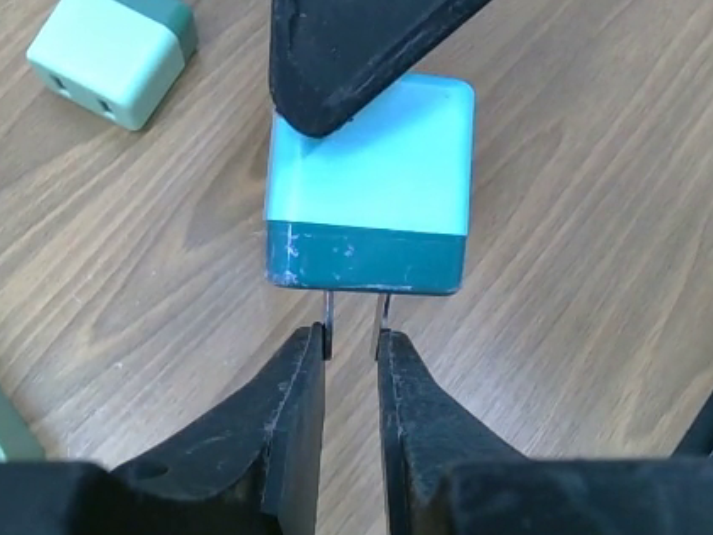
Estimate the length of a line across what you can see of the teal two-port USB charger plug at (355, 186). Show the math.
True span ≈ 4.1 cm
Opposite edges: (266, 186), (469, 186)
Span in the image = 469 − 266 = 203 px
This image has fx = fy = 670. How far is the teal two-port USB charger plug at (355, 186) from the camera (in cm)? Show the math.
Distance from the camera = focal length × true span / span in the image = 670 × 4.1 / 203 = 13.5 cm
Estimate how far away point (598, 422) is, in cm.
24.5
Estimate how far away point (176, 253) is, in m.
0.235
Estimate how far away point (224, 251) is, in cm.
23.8
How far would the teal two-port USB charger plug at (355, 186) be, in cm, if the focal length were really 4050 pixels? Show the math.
Distance from the camera = focal length × true span / span in the image = 4050 × 4.1 / 203 = 81.8 cm
